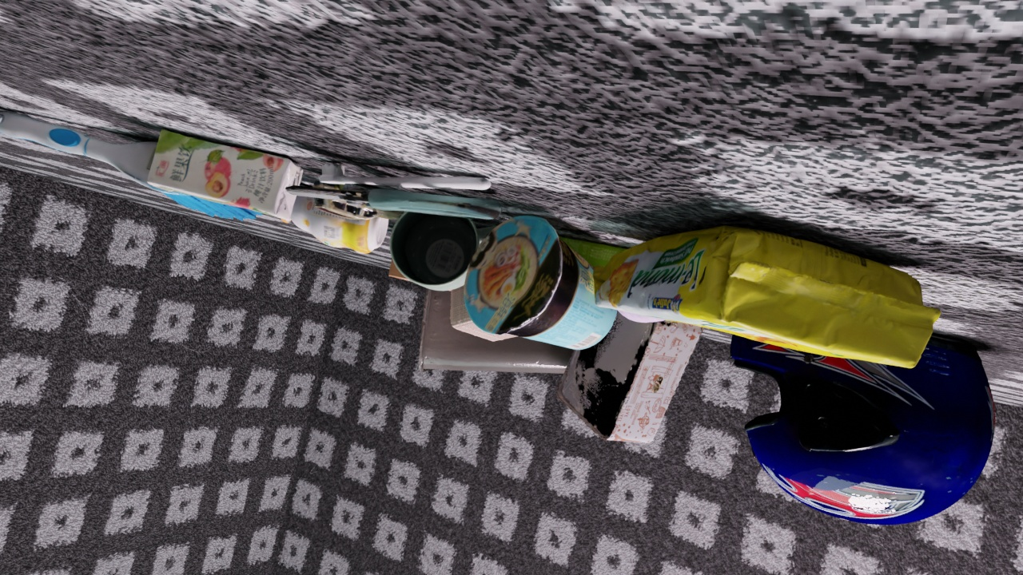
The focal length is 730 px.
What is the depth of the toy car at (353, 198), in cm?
71.5
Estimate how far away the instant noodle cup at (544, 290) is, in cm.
68.2
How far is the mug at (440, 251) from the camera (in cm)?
73.6
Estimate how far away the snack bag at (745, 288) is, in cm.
55.6
